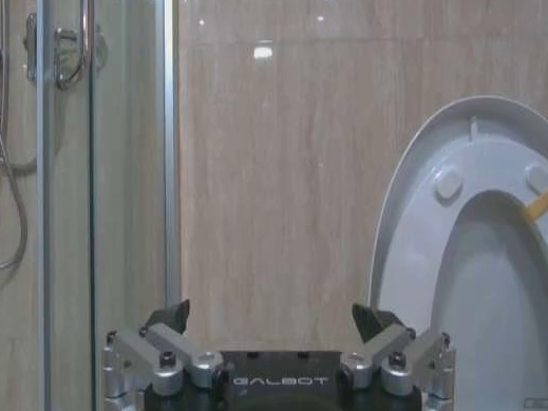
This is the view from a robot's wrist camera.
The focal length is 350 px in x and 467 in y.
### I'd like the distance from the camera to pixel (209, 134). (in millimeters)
Depth: 947 mm.

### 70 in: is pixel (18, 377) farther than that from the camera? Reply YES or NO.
NO.

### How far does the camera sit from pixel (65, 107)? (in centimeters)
Roughly 53.8 cm from the viewpoint.

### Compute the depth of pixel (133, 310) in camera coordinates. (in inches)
29.4 in.

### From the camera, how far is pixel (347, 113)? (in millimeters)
It's roughly 940 mm from the lens.

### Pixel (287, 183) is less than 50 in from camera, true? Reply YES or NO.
YES.

